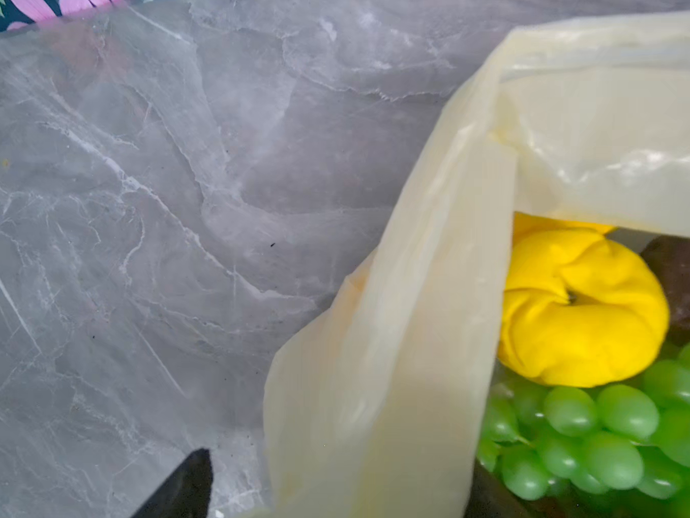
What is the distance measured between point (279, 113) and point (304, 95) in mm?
23

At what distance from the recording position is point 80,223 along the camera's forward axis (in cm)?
27.1

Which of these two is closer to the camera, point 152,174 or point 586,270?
point 586,270

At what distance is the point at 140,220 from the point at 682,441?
12.62 inches

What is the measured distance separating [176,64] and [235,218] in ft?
0.531

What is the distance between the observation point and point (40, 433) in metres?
0.224

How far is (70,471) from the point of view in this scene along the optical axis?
212 mm

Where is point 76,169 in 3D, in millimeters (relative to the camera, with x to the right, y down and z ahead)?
(-231, -72, 290)

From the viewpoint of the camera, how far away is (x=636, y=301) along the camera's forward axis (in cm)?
12.8

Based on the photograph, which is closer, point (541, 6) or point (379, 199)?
point (379, 199)

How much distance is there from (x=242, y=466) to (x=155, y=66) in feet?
1.041

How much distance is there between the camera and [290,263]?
22.7cm

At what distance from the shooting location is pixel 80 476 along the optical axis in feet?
0.690

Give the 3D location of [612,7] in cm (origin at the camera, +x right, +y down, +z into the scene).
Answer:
(18.1, -15.8, 24.2)

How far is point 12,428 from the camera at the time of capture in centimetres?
22.9

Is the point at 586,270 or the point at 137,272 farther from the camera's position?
the point at 137,272

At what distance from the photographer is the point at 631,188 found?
89 mm
